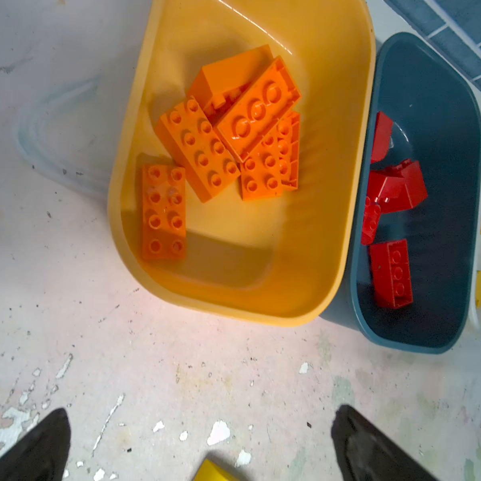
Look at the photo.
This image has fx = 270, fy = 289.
Input: Which is farther from the robot gripper's fingertips: the orange brick @ column 225, row 77, or the orange lego @ column 184, row 131?
Output: The orange brick.
Input: As the camera sees it, how much left or right, up or down, and forward or back does the yellow tub @ column 259, row 269 need to travel to get to the orange lego @ column 184, row 131?
Output: Left 6.4 centimetres / up 9.4 centimetres / back 4.6 centimetres.
